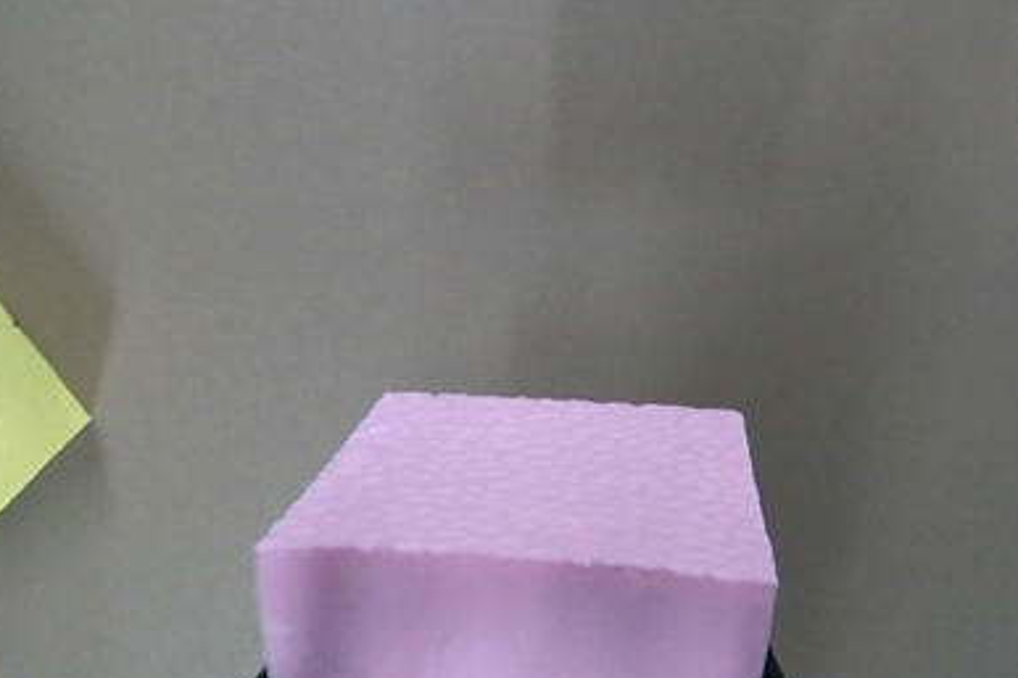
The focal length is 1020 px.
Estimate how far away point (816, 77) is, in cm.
28.5
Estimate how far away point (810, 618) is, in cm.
32.9
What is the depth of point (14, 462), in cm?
25.6
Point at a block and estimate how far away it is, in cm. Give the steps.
Pixel: (520, 592)
Opposite edges: (265, 638), (768, 638)
Size in the image = 768 − 265 = 503 px
Real size ≈ 5.8 cm
Distance = focal length × real size / size in the image = 1020 × 5.8 / 503 = 11.8 cm
